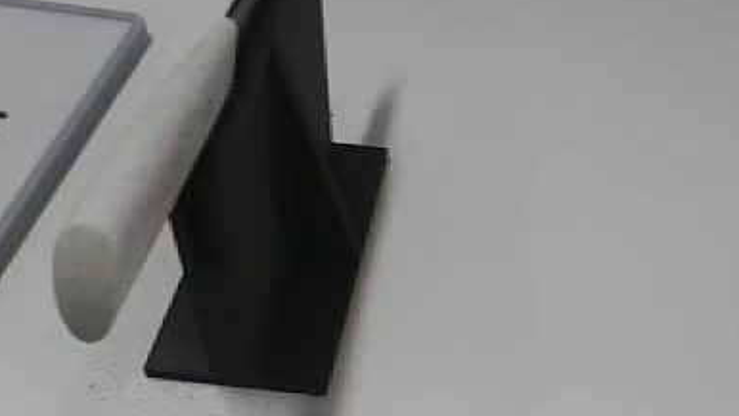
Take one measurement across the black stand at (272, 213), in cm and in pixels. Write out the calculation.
True size ≈ 16.6 cm
Opposite edges: (229, 384), (321, 22)
Size in the image = sqrt((321 - 229)^2 + (384 - 22)^2) = 374 px
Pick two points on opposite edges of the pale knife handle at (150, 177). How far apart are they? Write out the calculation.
True size ≈ 2.1 cm
Opposite edges: (112, 157), (178, 191)
Size in the image = sqrt((178 - 112)^2 + (191 - 157)^2) = 74 px
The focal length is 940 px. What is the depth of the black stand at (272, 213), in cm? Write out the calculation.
Depth = focal length * true size / size in the image = 940 * 16.6 / 374 = 41.7 cm
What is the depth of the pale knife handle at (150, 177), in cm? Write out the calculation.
Depth = focal length * true size / size in the image = 940 * 2.1 / 74 = 26.7 cm
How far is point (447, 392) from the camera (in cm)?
40.1
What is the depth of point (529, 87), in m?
0.535
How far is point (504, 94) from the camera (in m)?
0.529
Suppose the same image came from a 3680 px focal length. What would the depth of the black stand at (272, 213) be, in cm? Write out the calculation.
Depth = focal length * true size / size in the image = 3680 * 16.6 / 374 = 163.3 cm
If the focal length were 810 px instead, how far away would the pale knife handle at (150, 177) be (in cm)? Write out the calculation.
Depth = focal length * true size / size in the image = 810 * 2.1 / 74 = 23.0 cm
